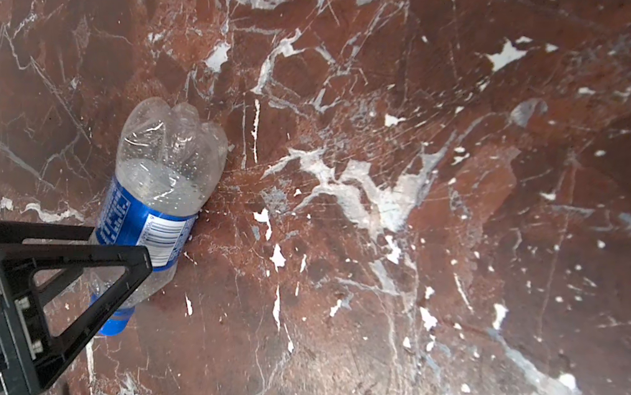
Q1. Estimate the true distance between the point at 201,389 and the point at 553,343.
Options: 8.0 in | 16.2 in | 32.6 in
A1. 8.0 in

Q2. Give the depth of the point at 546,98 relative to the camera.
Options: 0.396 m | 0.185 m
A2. 0.185 m

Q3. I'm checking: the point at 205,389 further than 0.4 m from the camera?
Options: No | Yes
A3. No

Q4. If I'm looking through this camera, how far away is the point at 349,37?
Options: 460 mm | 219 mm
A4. 219 mm

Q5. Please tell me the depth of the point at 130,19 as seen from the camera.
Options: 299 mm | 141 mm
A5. 299 mm

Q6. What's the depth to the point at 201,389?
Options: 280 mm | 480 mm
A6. 280 mm

